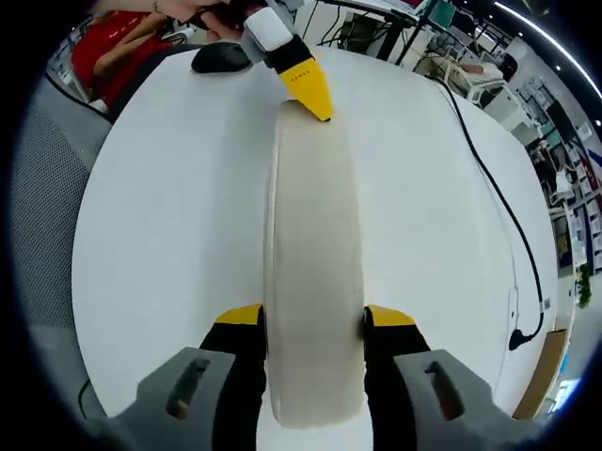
Pixel (166, 328) appears at a camera distance of 103 mm.
From where the picture was taken, pixel (234, 101) is about 179 mm away.
In camera coordinates, pixel (370, 226) has a depth of 156 mm.
The camera's distance to pixel (324, 65) comes out to 229 mm.
